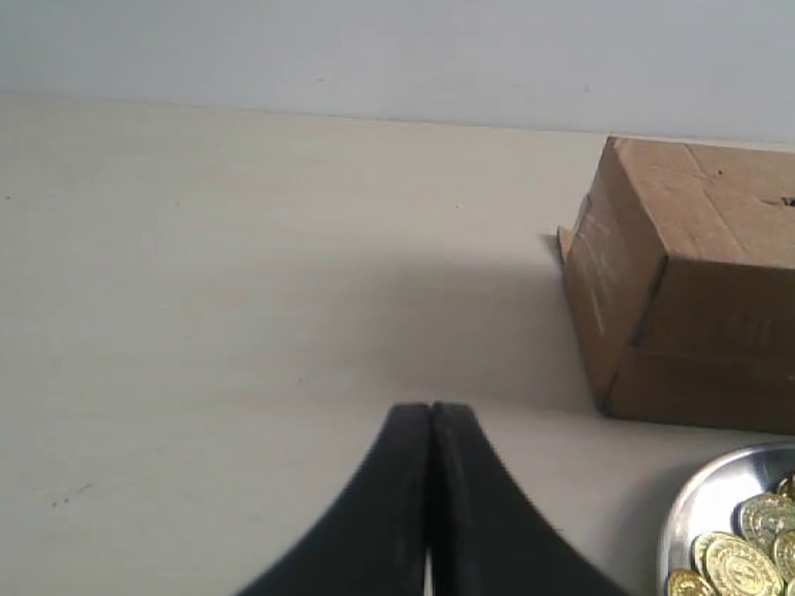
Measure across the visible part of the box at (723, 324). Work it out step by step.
True size ~ 16.4 cm
Endpoints: (715, 426), (739, 149)
Size in the image = sqrt((739 - 715)**2 + (426 - 149)**2) = 278 px
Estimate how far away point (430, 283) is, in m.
0.459
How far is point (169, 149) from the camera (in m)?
0.579
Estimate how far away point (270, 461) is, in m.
0.328
